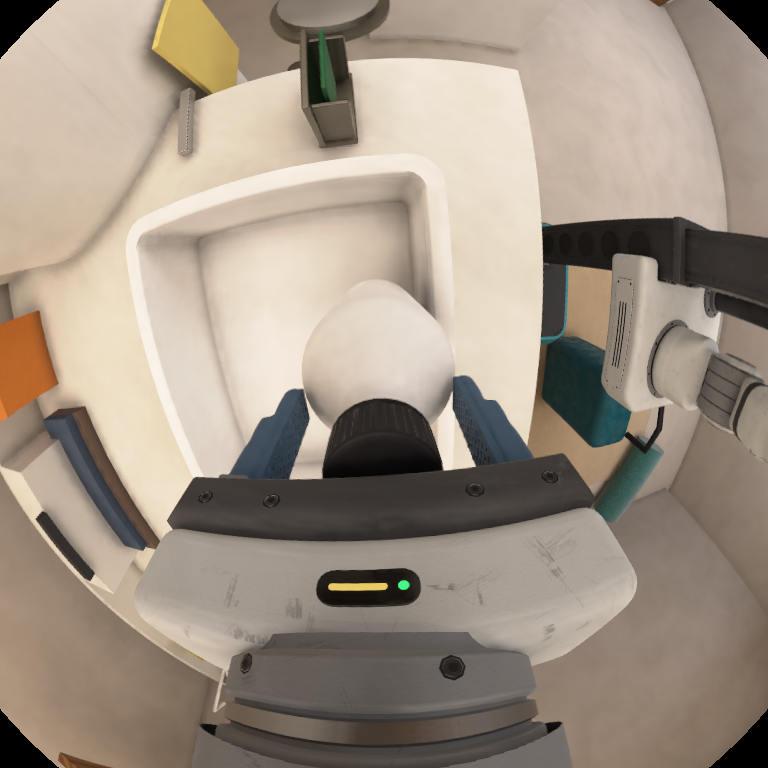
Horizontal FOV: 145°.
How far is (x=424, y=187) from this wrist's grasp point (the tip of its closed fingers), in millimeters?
182

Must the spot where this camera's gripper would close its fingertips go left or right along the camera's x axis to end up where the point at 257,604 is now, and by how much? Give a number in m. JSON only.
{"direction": "left", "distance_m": 0.021}

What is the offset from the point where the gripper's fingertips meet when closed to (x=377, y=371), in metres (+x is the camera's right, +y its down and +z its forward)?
(0.000, -0.013, -0.042)

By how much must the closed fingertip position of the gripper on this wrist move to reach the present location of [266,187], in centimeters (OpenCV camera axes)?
(-9.6, -17.4, 4.2)

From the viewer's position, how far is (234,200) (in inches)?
8.23

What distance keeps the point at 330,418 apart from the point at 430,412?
1.79 inches

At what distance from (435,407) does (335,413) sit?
4.7 centimetres

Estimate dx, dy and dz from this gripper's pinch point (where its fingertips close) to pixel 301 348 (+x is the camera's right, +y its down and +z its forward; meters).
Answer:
(-0.109, -0.056, 0.235)

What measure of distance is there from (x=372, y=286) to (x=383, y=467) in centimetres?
16.4

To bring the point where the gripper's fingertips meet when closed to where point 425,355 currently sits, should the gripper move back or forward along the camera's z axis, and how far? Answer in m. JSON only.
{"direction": "back", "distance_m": 0.025}

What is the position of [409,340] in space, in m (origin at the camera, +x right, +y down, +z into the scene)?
(0.012, -0.020, 0.137)

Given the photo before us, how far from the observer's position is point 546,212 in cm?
111.7

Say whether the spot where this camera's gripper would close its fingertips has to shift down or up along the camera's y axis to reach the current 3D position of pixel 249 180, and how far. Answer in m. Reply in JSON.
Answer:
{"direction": "up", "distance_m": 0.182}

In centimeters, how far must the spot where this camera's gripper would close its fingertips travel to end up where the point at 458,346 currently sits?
27.7

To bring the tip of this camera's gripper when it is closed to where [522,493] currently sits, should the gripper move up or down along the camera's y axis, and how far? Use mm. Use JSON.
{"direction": "down", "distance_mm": 18}

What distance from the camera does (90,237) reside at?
0.971 feet

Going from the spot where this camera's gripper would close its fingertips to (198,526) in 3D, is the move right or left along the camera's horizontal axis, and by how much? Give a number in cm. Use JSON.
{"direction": "left", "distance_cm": 4.3}

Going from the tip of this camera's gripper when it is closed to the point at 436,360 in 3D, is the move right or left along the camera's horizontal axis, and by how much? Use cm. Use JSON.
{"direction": "right", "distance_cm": 2.8}

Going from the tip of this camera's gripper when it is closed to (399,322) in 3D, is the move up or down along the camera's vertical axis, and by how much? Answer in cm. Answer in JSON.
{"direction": "up", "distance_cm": 3.7}

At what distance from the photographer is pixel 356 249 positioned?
0.351 m
